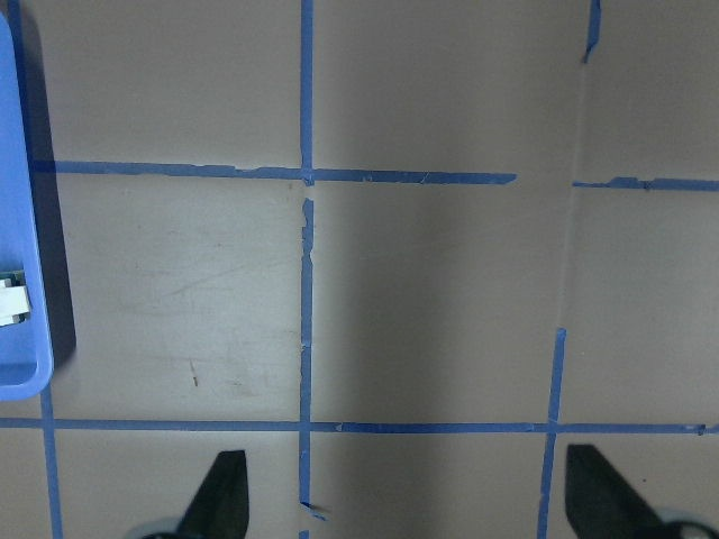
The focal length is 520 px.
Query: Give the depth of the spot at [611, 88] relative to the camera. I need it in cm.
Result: 45.4 cm
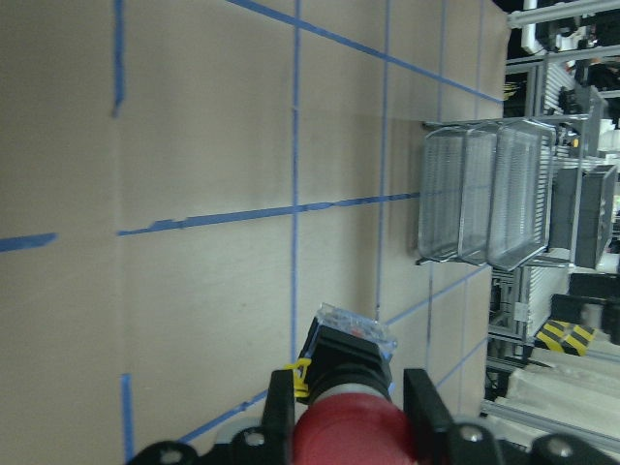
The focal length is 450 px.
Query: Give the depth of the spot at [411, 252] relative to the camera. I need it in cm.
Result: 90.9 cm
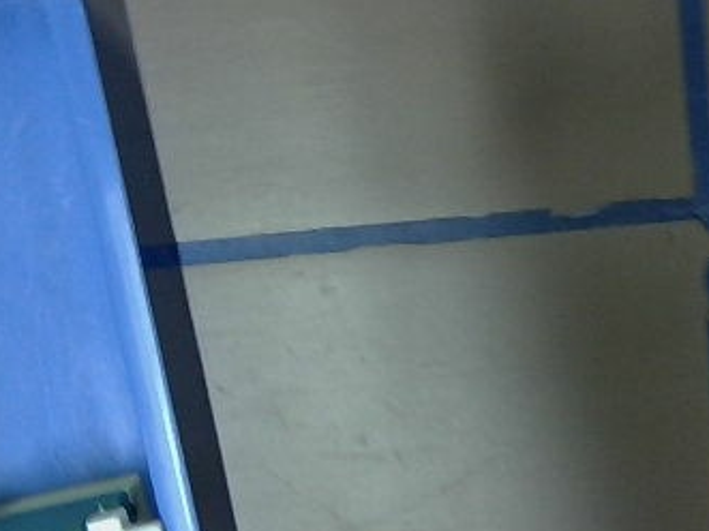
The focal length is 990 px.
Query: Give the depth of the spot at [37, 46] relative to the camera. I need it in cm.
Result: 40.1 cm
